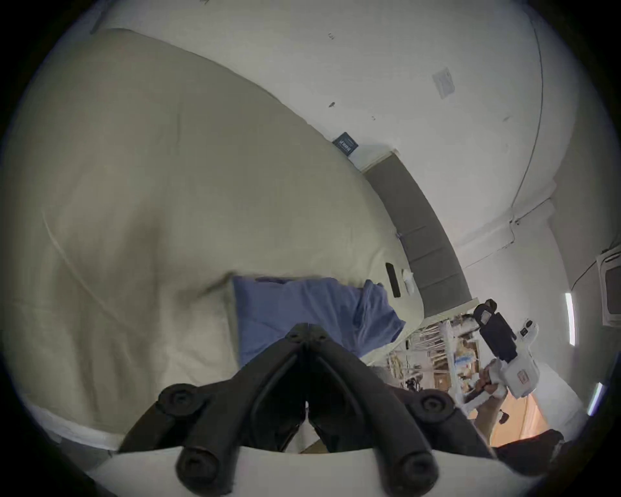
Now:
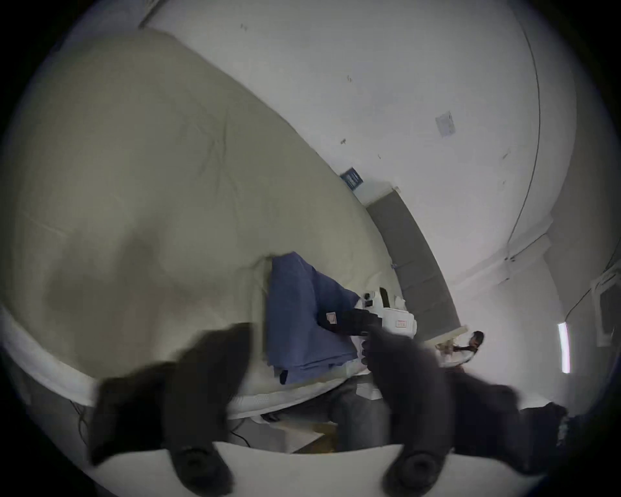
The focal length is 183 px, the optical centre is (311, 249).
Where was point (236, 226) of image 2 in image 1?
[194, 239]
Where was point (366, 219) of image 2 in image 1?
[366, 188]
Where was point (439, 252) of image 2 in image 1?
[443, 216]
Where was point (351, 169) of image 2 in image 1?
[345, 134]
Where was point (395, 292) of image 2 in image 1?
[402, 266]
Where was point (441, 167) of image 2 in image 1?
[442, 127]
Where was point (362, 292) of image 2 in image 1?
[366, 276]
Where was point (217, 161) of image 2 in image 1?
[167, 157]
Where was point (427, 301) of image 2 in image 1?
[436, 273]
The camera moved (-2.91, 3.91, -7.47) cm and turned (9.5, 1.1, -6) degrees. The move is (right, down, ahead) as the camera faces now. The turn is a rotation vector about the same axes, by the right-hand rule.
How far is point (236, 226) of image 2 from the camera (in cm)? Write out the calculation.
Same point in image 1: (194, 239)
Lens distortion: too large to triangulate
Depth ≈ 26.4 cm
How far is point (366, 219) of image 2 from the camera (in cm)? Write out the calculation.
Same point in image 1: (366, 188)
Lens distortion: small
Corrected for the turn = (366, 188) rotated by (-9.5, -1.1, 6) degrees = (364, 226)
Disparity in y = 226 − 219 = 7 px, too small to triangulate
Depth ≈ 120.1 cm
